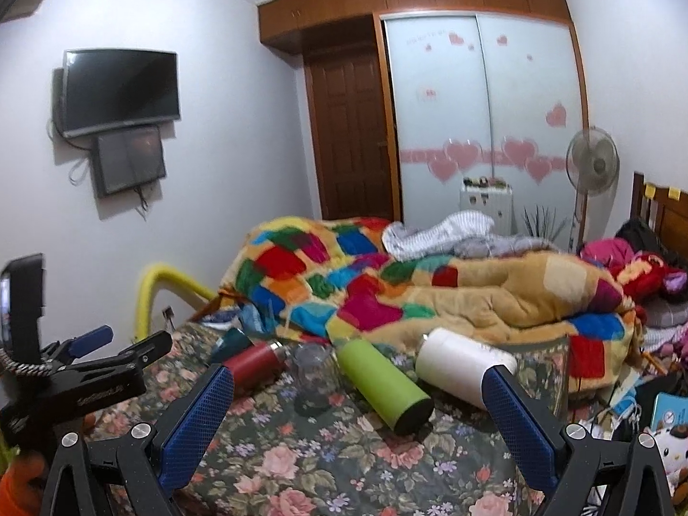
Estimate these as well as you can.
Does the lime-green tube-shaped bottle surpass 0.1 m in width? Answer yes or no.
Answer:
no
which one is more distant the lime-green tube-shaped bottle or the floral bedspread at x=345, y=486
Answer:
lime-green tube-shaped bottle
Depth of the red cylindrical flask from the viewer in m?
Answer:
0.465
